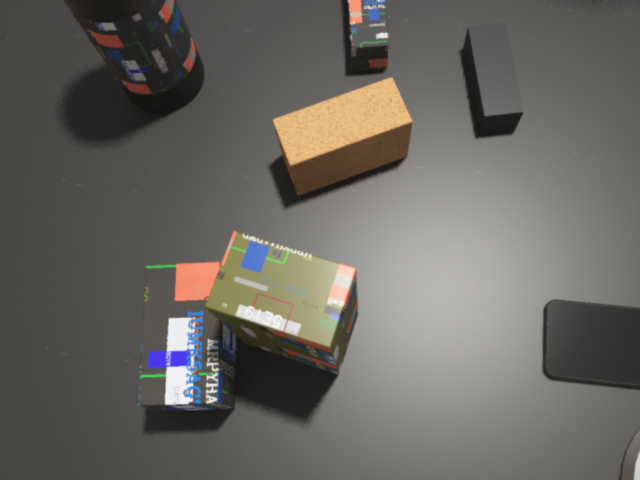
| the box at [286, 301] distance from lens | 45.3 centimetres |
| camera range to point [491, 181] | 64.6 centimetres |
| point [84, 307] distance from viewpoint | 63.4 centimetres |
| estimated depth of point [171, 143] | 68.1 centimetres |
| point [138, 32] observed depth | 56.5 centimetres |
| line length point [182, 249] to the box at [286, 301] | 22.5 centimetres |
